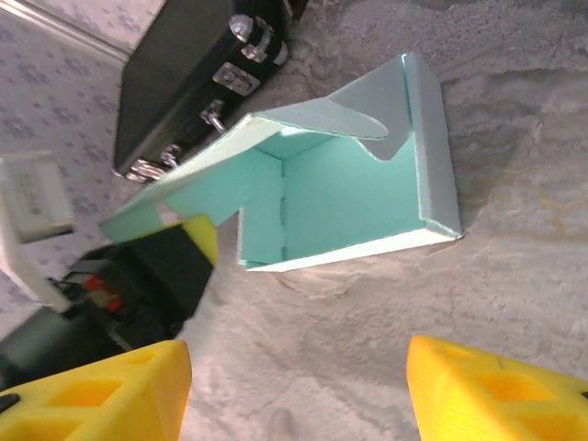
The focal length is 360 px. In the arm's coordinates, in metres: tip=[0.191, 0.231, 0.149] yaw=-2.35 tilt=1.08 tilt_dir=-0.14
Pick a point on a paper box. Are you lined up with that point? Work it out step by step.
Paper box: at (340, 176)
Where the gripper would land if lowered vertically: (498, 348)
Offset right in the image ≈ -0.081 m
Offset up in the image ≈ 0.121 m
Image right, in the arm's axes = (cos(yaw), sin(yaw)) = (cos(-2.35), sin(-2.35)) = (-0.703, -0.711)
Image up, in the arm's axes = (-sin(yaw), cos(yaw)) = (0.711, -0.703)
Move = offset right × image right + offset up × image up = -0.081 × (-0.703, -0.711) + 0.121 × (0.711, -0.703) = (0.143, -0.027) m
Goal = tip + move = (0.191, 0.231) + (0.143, -0.027) = (0.334, 0.204) m
Length of the move = √(0.143² + (-0.027)²) = 0.146 m
Lined up (within 0.02 m)? 0.146 ≥ 0.02, so no
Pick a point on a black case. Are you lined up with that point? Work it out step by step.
Black case: at (207, 52)
Where the gripper would land if lowered vertically: (498, 348)
Offset right in the image ≈ -0.177 m
Offset up in the image ≈ 0.271 m
Image right, in the arm's axes = (cos(yaw), sin(yaw)) = (cos(-2.35), sin(-2.35)) = (-0.703, -0.711)
Image up, in the arm's axes = (-sin(yaw), cos(yaw)) = (0.711, -0.703)
Move = offset right × image right + offset up × image up = -0.177 × (-0.703, -0.711) + 0.271 × (0.711, -0.703) = (0.317, -0.065) m
Goal = tip + move = (0.191, 0.231) + (0.317, -0.065) = (0.508, 0.166) m
Length of the move = √(0.317² + (-0.065)²) = 0.324 m
Lined up (within 0.02 m)? 0.324 ≥ 0.02, so no
